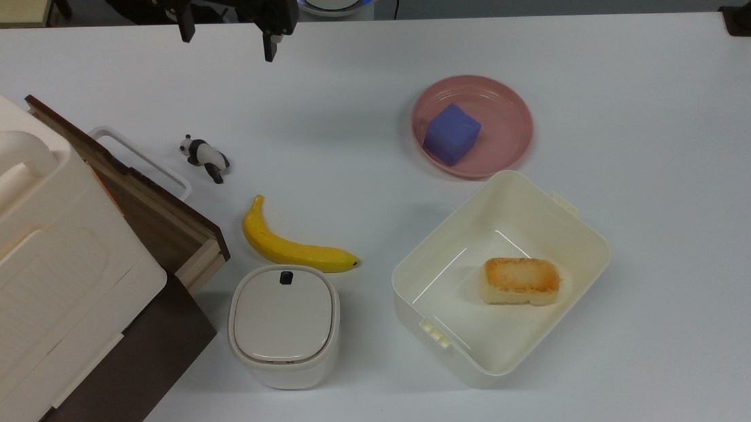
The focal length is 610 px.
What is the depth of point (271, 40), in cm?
62.4
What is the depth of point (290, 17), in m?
0.606
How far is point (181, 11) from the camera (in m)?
0.619
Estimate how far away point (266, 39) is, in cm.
62.0
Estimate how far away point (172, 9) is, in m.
0.610
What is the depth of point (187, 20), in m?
0.635
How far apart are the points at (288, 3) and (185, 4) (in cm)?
10.5
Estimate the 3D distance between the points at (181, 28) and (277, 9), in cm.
12.1
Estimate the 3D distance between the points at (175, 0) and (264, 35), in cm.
9.2
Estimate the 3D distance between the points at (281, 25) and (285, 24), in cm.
0.5
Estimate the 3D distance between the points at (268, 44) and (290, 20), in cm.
4.3
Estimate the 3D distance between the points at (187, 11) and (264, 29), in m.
0.094
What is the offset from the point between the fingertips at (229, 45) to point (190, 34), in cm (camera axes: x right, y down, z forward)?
-4.1, -1.0, -0.2
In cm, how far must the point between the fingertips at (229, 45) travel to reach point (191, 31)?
4.3
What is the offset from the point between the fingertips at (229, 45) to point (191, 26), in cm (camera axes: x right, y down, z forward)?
-4.0, -2.0, -0.3
